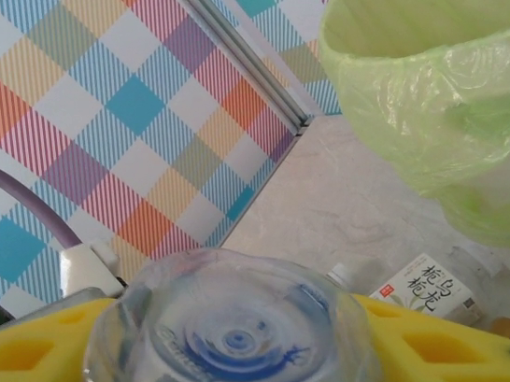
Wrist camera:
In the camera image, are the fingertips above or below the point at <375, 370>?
above
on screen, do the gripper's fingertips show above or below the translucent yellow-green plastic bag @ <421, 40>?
below
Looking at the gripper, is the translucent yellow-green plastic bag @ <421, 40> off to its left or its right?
right
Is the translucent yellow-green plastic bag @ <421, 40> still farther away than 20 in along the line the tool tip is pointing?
nope
